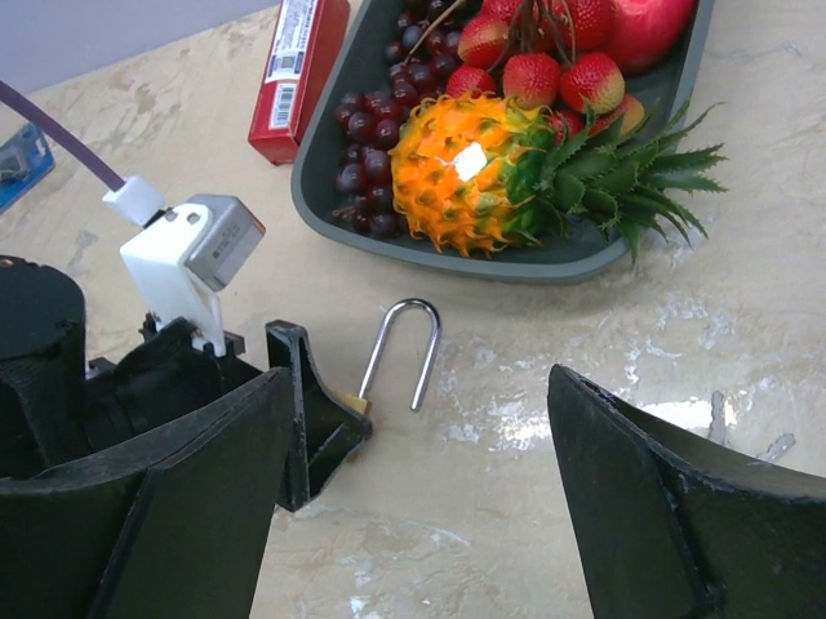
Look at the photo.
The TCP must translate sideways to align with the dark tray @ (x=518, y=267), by 5.7 cm to the right.
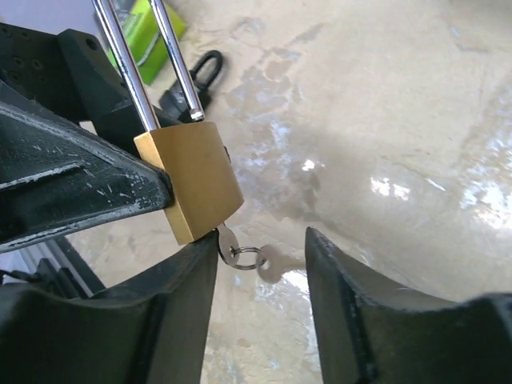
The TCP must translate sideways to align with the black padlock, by 9.6 cm to the left.
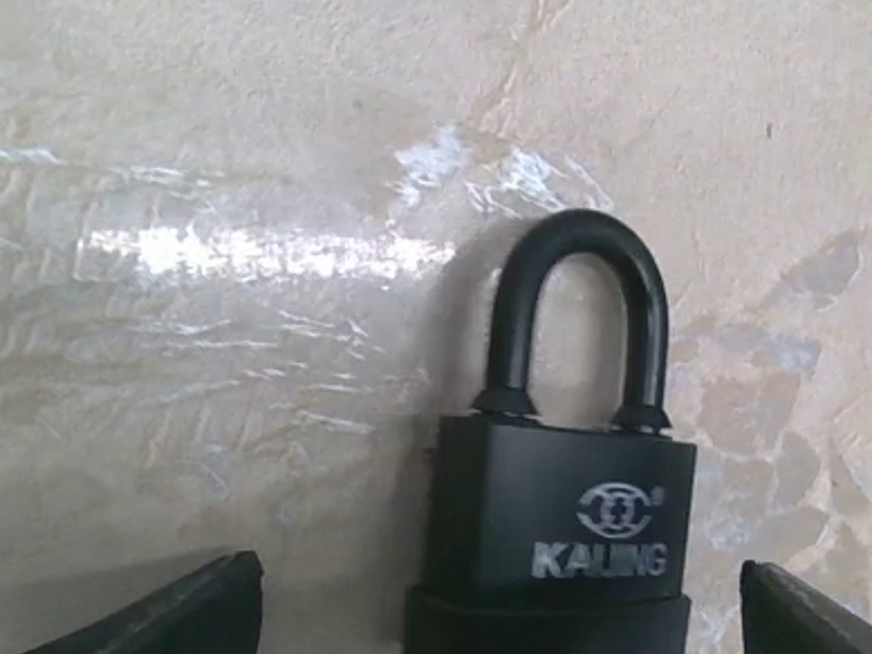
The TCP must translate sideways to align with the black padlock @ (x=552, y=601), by 1.0 cm to the right.
